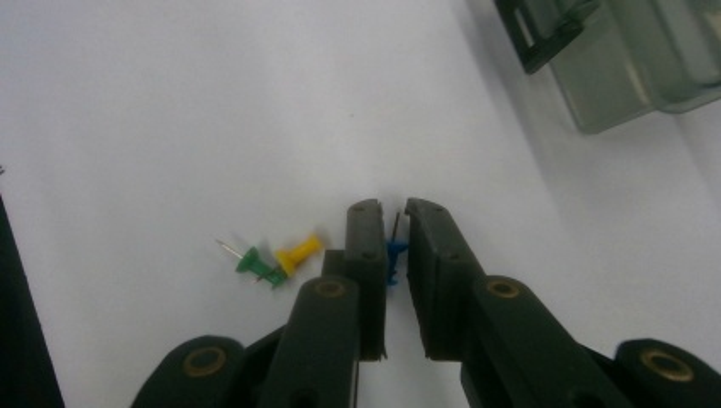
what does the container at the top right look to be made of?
It looks like clear or translucent plastic.
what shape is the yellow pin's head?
Spool-like, with flared ends
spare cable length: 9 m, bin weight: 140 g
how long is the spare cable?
The spare cable is 9 m long.
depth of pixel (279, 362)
0.051 m
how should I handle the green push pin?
Grip it by the green plastic head and keep clear of the sharp metal point.
